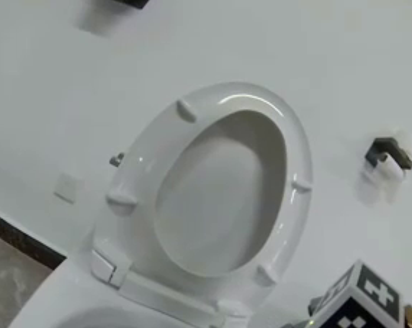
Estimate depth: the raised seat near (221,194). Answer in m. 0.425 m
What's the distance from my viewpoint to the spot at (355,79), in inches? 30.0 in
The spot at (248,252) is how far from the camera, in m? 0.370 m
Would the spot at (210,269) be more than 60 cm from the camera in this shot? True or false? False
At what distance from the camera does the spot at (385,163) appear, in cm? 67.7 cm
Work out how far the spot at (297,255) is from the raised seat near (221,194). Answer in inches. 21.6 in
